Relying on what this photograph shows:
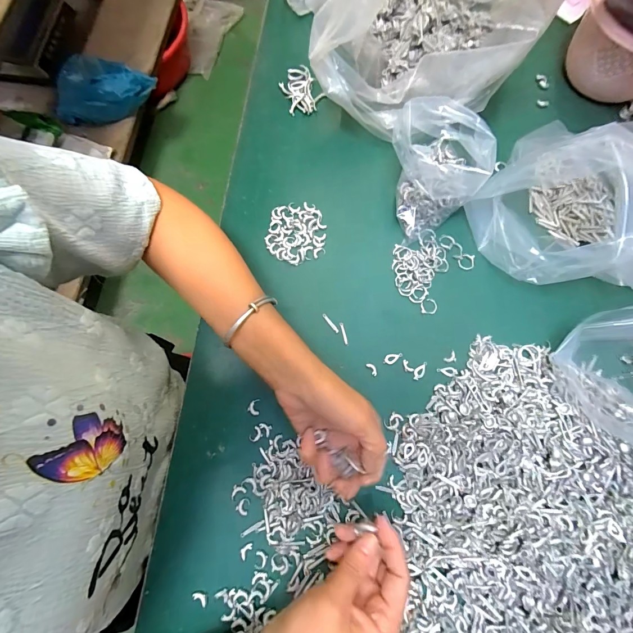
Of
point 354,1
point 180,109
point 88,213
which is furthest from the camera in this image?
point 180,109

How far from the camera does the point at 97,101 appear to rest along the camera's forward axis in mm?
963

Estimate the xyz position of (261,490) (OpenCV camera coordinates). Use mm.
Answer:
(-52, 165, 316)

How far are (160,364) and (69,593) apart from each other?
0.198 metres

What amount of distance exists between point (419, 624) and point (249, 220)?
0.420 meters

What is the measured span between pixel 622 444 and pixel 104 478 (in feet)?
1.415

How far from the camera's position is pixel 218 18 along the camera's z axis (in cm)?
133.3

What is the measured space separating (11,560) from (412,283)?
35.8 centimetres

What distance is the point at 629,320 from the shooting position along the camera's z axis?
28.8cm

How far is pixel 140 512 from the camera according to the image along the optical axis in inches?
10.73

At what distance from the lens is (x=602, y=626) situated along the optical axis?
27.9cm

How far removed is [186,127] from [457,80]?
121.2cm

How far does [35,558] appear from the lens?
6.62 inches

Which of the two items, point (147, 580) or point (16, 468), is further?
point (147, 580)

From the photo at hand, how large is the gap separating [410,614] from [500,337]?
270 millimetres

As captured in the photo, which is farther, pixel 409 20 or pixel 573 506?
pixel 409 20

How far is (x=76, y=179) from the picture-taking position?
234 millimetres

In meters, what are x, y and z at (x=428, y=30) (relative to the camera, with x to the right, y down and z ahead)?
(0.133, -0.342, 0.398)

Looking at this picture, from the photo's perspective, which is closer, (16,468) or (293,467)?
(16,468)

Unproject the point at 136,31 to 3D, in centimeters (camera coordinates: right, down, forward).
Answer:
(-61.5, -97.4, 113.8)

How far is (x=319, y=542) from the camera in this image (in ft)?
1.007

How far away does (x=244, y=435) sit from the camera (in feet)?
1.077

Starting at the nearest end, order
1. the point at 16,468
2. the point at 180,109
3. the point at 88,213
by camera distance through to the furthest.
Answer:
1. the point at 16,468
2. the point at 88,213
3. the point at 180,109
